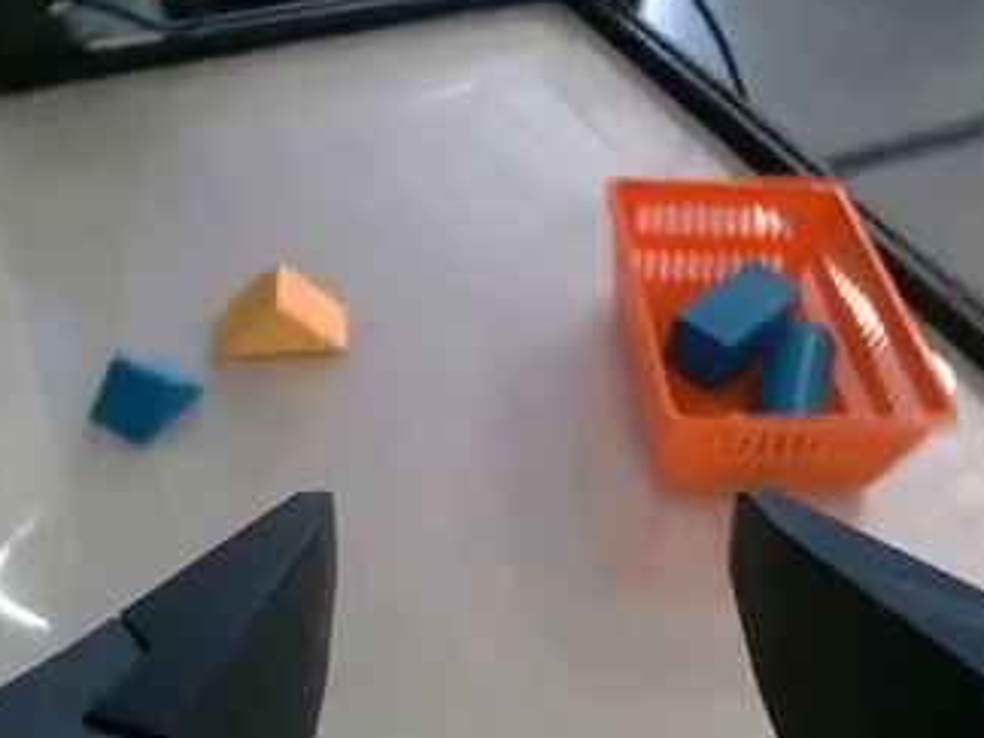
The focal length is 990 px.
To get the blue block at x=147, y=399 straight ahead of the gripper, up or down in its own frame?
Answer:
down
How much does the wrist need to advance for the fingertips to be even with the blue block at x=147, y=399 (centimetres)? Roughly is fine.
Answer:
27
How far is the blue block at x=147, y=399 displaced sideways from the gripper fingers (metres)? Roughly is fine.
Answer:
left: 0.14
